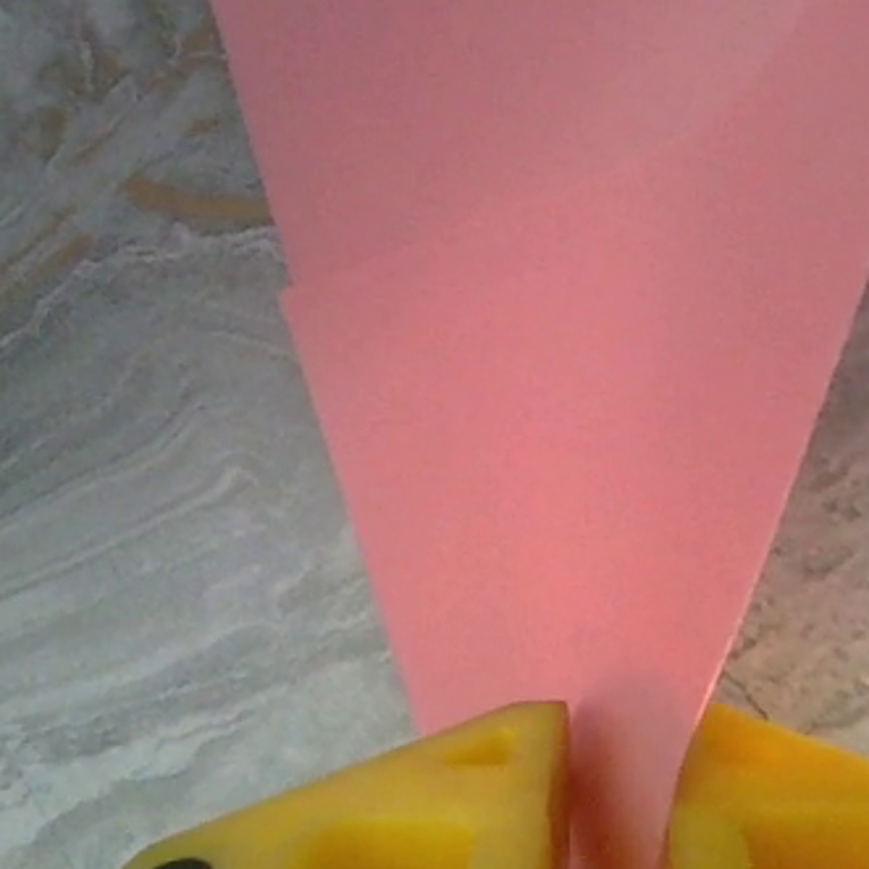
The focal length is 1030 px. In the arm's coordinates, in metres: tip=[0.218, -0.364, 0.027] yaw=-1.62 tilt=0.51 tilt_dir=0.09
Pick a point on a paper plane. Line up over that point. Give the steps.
Paper plane: pixel (605, 211)
Spot straight below the gripper: (605, 756)
Offset right in the image ≈ -0.001 m
Offset up in the image ≈ 0.051 m
Image right, in the arm's axes = (cos(yaw), sin(yaw)) = (cos(-1.62), sin(-1.62)) = (-0.049, -0.999)
Image up, in the arm's axes = (-sin(yaw), cos(yaw)) = (0.999, -0.049)
Move = offset right · image right + offset up · image up = -0.001 · (-0.049, -0.999) + 0.051 · (0.999, -0.049) = (0.051, -0.001) m
Target = tip + move = (0.218, -0.364) + (0.051, -0.001) = (0.269, -0.365) m
Distance to move = √(0.051² + (-0.001)²) = 0.051 m
Lined up before moving (within 0.02 m)? 0.051 ≥ 0.02, so no
